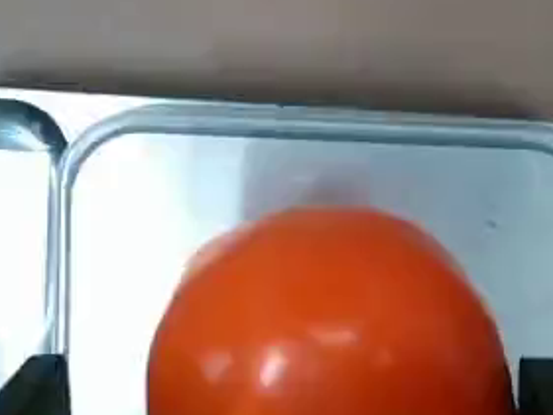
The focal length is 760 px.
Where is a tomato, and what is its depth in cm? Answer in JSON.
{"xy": [329, 378], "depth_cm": 12.3}
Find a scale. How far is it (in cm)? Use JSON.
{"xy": [540, 213], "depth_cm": 20.5}
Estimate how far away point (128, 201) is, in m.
0.201
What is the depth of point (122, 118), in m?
0.202
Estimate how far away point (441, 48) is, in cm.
22.9
